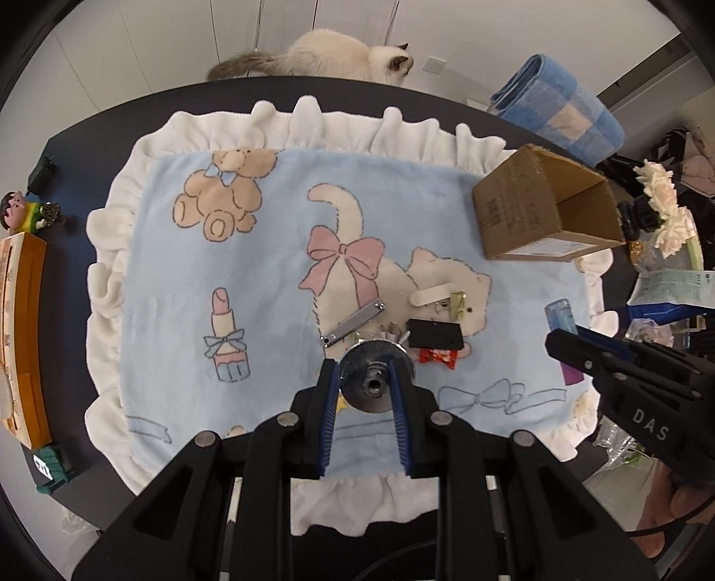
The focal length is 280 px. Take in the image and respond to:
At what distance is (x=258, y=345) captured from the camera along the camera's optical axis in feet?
0.874

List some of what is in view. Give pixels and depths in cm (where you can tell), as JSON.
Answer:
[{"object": "blue cartoon blanket", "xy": [267, 267], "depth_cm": 27.9}, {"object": "orange box", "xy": [22, 335]}, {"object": "red candy", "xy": [438, 357], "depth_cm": 30.0}, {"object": "round chrome metal knob", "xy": [375, 380], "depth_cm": 11.9}, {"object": "figurine", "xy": [22, 214]}, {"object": "black card", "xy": [435, 334], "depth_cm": 30.4}]

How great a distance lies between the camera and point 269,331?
0.891 ft

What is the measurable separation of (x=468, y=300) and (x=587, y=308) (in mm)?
284

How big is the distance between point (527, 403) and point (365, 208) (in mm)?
355

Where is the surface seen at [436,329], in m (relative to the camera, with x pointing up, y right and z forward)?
(-0.039, 0.084, 0.305)

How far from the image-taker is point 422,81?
1.015 meters

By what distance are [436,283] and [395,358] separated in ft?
0.725

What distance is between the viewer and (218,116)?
28.9 centimetres

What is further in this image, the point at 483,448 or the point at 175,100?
the point at 175,100

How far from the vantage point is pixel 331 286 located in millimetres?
294

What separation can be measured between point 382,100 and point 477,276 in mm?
311

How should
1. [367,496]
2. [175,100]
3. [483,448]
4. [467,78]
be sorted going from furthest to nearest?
1. [467,78]
2. [175,100]
3. [367,496]
4. [483,448]

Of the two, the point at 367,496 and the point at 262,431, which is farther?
the point at 367,496

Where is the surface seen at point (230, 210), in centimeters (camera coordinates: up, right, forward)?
(9.6, -15.2, 27.6)

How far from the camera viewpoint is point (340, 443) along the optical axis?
0.271m

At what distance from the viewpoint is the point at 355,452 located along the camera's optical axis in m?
0.272

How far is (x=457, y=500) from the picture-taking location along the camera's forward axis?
4.4cm
